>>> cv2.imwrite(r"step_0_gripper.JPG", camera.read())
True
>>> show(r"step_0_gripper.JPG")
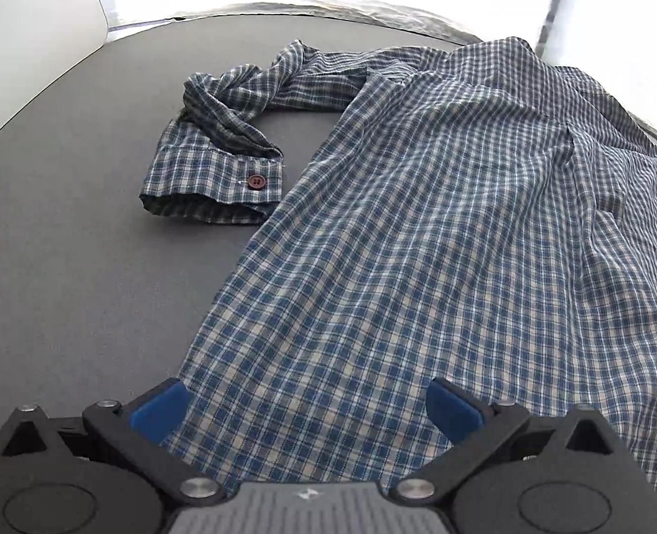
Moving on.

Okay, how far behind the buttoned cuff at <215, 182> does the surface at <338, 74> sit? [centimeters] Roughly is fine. around 9 cm
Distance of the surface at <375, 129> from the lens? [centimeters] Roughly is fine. around 29 cm
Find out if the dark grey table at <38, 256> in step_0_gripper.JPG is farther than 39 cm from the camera no
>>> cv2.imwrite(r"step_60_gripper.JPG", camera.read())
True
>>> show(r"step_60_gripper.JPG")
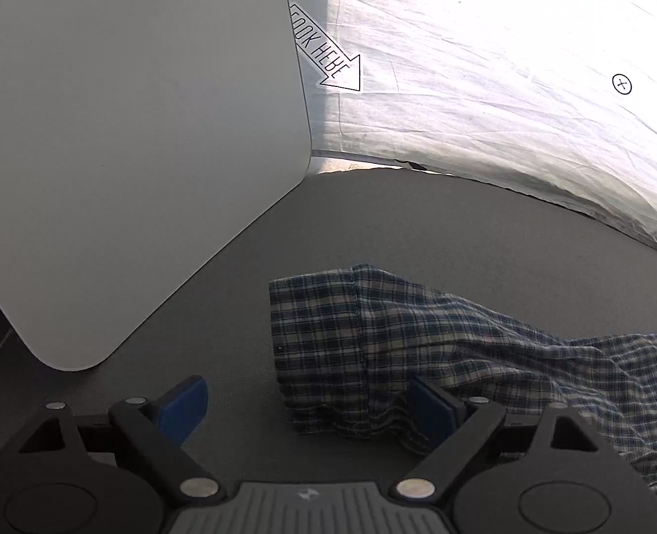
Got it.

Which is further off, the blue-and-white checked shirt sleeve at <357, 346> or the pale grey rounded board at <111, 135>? the pale grey rounded board
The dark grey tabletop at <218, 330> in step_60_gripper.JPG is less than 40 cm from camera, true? yes
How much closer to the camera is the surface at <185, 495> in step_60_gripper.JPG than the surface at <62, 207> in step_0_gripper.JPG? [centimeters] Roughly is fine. 18 cm
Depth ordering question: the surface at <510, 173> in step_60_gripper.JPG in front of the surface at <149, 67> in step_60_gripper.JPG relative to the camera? no
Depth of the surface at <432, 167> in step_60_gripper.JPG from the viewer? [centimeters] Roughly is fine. around 45 cm
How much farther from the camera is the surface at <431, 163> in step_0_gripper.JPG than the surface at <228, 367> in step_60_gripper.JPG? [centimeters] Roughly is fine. 4 cm
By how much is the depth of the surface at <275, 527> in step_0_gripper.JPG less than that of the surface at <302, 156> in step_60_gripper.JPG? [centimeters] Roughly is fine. 37 cm
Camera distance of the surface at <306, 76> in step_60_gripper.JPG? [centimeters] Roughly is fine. around 40 cm
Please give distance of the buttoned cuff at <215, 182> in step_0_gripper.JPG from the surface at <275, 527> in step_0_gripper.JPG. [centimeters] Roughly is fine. around 21 cm
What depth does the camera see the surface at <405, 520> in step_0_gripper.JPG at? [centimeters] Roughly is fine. around 5 cm
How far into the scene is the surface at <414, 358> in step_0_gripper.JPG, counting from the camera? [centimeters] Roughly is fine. around 18 cm
